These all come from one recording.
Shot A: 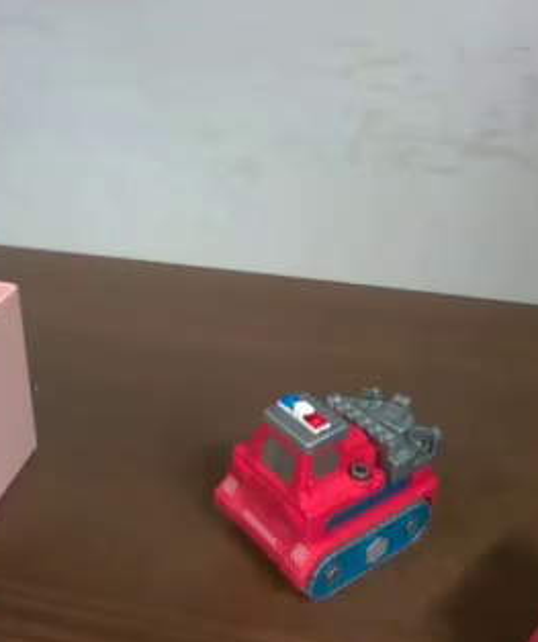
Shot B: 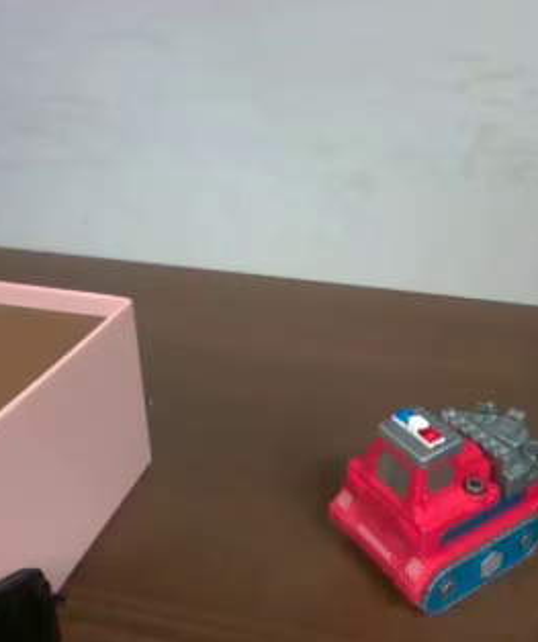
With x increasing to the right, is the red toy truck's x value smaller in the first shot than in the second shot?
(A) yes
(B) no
(A) yes
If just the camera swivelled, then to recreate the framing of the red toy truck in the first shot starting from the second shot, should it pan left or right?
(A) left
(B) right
(B) right
